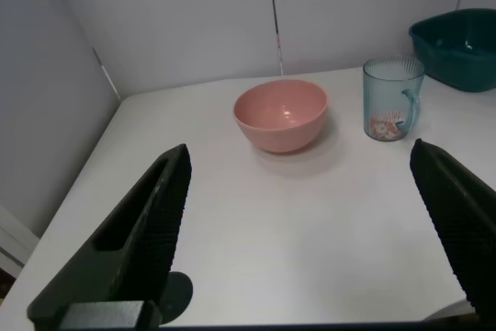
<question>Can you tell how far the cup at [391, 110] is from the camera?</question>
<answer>16.9 inches</answer>
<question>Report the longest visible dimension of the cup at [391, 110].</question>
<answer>4.9 inches</answer>
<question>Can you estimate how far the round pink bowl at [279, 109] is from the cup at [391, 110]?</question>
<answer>7.4 inches</answer>
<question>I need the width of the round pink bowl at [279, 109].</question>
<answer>5.5 inches</answer>
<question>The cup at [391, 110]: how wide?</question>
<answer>2.9 inches</answer>
